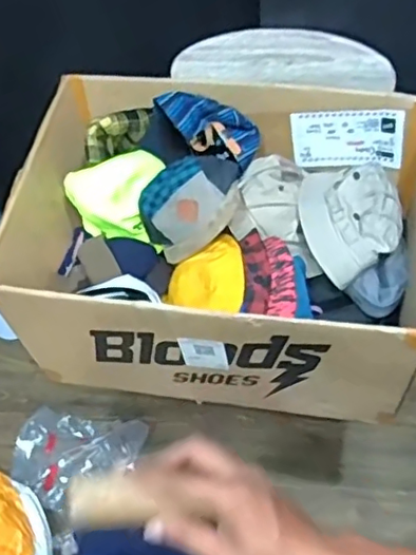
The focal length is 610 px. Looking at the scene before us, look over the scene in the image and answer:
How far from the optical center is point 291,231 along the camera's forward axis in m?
1.139

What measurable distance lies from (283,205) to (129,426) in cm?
74.4

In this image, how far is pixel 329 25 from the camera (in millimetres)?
1167

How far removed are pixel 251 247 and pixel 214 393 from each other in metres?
0.286

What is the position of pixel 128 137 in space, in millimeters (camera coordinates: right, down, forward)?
(-145, -249, 1206)

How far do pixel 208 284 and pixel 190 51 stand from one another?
1.494ft

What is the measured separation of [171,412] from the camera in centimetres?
160.9

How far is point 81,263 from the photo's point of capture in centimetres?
115.1

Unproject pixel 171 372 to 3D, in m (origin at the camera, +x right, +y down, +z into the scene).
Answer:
(-0.065, 0.178, 1.093)

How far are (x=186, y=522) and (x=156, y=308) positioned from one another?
1.722ft

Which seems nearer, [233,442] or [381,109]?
[381,109]

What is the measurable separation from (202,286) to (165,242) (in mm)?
175

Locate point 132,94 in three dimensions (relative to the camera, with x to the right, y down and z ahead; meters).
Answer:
(-0.143, -0.343, 1.275)

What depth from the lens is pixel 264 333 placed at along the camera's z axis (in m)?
0.919

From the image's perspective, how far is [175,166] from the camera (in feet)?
3.731

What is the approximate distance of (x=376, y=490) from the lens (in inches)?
58.90

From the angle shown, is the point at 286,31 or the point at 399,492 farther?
the point at 399,492

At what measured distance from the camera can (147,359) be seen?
105.5cm

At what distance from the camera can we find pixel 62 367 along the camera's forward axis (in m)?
1.170

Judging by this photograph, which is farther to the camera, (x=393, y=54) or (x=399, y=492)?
(x=399, y=492)

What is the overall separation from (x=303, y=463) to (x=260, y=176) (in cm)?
79.0
